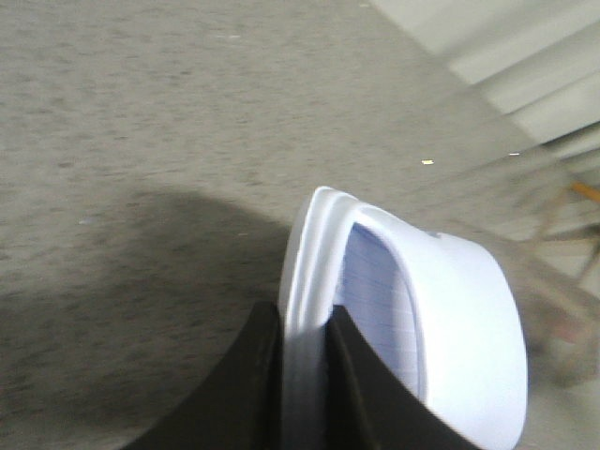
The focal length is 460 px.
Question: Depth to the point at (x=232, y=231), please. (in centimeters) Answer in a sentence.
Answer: From the viewpoint of this photo, the point at (x=232, y=231) is 24.6cm away.

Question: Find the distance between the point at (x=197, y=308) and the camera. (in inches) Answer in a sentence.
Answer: Measured from the camera, the point at (x=197, y=308) is 8.5in away.

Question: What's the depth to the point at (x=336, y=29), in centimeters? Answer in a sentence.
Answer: The depth of the point at (x=336, y=29) is 40.2cm.

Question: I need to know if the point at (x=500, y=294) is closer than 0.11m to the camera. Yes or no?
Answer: No

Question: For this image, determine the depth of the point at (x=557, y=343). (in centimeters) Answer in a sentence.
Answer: The point at (x=557, y=343) sits 58.1cm from the camera.

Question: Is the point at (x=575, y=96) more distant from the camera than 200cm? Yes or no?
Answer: No

